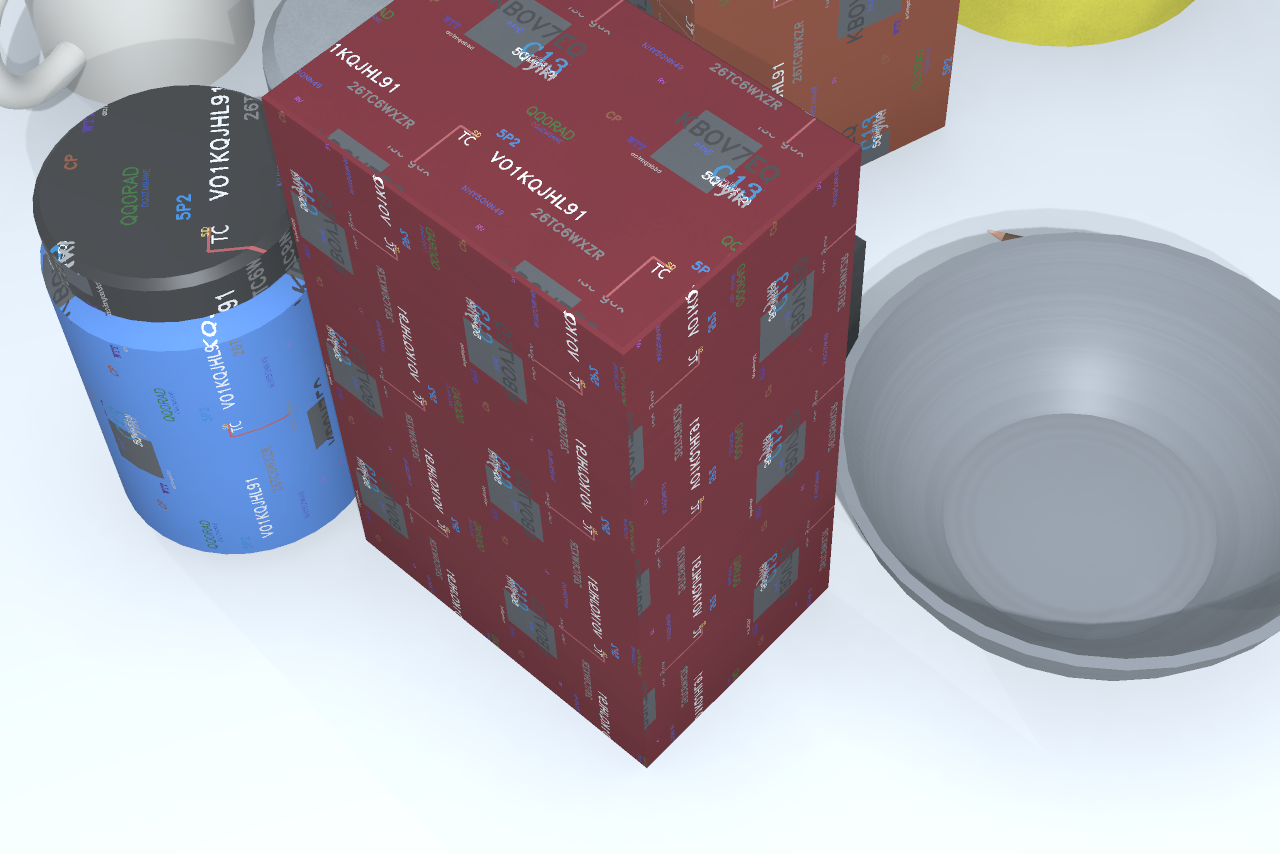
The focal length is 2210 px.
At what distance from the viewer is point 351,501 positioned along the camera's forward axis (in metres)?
0.576

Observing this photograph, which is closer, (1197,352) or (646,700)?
(646,700)

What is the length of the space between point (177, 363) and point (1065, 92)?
295 millimetres

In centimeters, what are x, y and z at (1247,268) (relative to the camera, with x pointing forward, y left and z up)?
(62.1, -17.1, 4.5)

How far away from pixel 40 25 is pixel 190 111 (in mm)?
168

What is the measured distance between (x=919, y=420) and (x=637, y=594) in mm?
133

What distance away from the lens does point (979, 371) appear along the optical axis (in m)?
0.583

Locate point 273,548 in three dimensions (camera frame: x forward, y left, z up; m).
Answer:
(0.567, 0.094, -0.031)

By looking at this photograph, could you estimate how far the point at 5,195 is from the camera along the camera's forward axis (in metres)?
0.650

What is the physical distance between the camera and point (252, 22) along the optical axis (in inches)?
27.03

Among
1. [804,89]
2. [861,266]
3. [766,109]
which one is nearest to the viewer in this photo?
[766,109]

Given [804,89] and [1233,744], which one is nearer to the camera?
[1233,744]

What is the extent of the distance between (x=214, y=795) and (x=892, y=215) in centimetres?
25.2

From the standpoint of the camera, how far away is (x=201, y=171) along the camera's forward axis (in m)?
0.503

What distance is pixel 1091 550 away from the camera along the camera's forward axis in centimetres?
56.3

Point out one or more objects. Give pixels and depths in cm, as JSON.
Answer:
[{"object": "jar", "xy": [193, 318], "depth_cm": 49.4}]

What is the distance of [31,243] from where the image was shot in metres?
0.639

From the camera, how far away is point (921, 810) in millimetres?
526
